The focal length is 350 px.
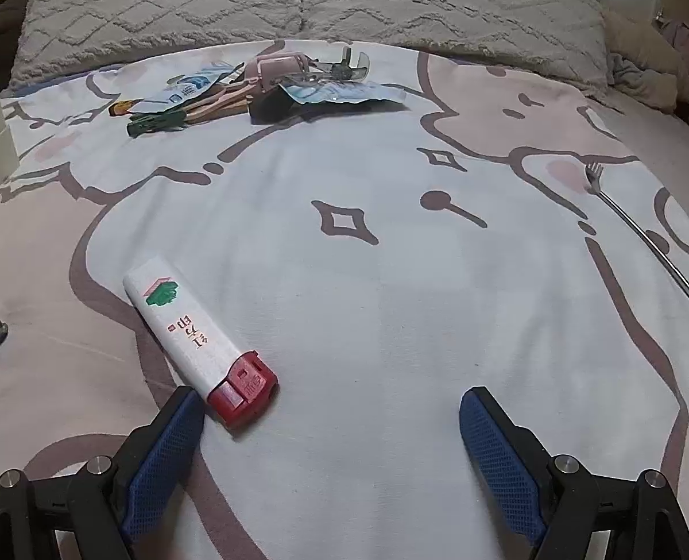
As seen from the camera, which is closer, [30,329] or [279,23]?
[30,329]

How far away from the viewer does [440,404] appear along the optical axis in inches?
4.22

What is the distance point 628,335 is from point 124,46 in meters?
0.780

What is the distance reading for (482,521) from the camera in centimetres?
8.1

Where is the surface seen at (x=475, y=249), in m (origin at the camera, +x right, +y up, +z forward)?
(0.062, 0.015, 0.159)

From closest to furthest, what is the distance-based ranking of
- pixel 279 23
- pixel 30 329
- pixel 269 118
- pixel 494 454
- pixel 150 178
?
pixel 494 454 → pixel 30 329 → pixel 150 178 → pixel 269 118 → pixel 279 23

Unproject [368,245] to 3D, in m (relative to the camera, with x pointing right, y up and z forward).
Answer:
(0.010, 0.015, 0.156)

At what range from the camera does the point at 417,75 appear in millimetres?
328

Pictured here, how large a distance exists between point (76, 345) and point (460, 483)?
146 mm

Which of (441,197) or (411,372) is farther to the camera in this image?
(441,197)

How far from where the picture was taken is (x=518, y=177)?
0.703 ft

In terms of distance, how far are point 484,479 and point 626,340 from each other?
10.1cm

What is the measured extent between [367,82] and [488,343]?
277mm

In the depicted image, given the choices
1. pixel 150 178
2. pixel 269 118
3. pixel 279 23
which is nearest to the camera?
pixel 150 178

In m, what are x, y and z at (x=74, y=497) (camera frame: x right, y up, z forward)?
(-0.060, -0.047, 0.050)

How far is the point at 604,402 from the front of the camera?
0.105 metres

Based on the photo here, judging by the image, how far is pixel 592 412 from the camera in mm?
103

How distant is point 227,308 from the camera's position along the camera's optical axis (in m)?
0.127

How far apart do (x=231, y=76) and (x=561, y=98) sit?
380 mm

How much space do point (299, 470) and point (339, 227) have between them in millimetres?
107

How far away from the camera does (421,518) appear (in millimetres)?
82

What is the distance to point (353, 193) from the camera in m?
0.184

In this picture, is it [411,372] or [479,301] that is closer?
[411,372]
